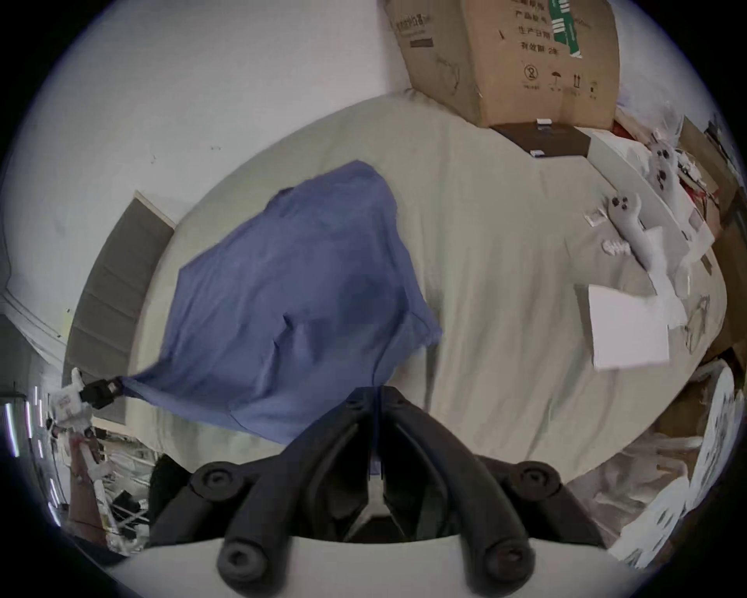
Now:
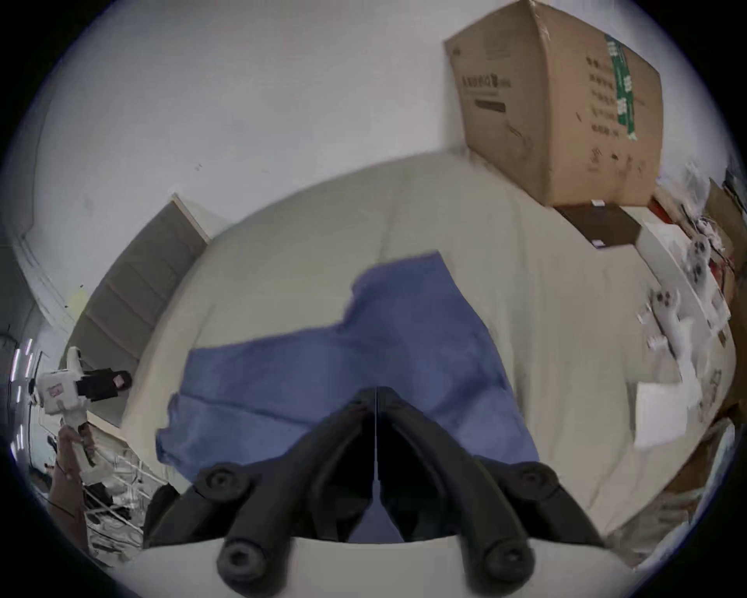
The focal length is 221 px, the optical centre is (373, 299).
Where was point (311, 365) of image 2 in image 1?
[250, 301]
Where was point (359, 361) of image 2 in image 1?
[286, 287]
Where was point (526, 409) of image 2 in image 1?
[443, 310]
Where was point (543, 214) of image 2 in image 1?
[476, 132]
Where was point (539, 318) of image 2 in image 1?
[459, 221]
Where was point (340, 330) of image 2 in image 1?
[272, 265]
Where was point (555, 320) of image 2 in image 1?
[478, 221]
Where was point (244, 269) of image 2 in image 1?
[204, 240]
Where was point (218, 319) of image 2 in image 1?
[185, 289]
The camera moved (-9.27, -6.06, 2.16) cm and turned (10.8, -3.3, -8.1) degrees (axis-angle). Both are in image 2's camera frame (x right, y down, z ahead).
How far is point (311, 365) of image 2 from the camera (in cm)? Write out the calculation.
Same point in image 1: (250, 301)
Lens distortion: too large to triangulate
Depth ≈ 31.3 cm
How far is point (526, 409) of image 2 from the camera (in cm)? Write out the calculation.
Same point in image 1: (443, 310)
Lens distortion: too large to triangulate
Depth ≈ 19.2 cm
